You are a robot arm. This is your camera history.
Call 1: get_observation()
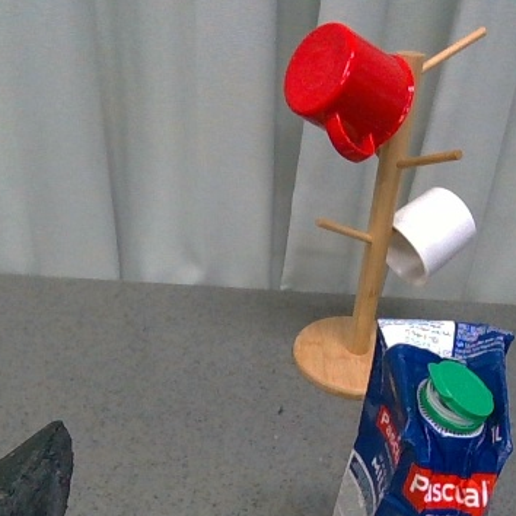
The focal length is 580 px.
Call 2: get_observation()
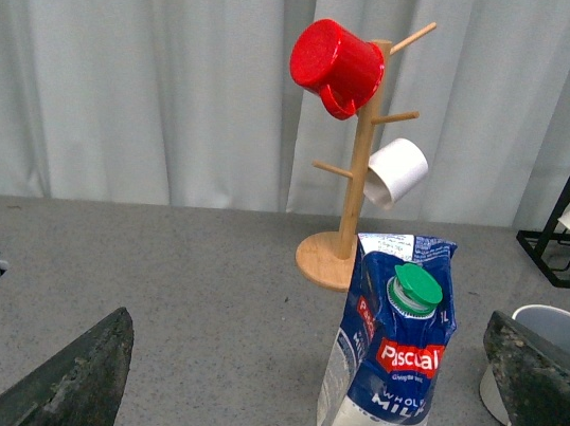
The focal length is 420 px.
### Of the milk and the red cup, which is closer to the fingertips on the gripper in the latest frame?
milk

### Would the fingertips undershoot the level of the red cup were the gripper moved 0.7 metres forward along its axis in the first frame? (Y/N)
N

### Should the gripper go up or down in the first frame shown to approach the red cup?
up

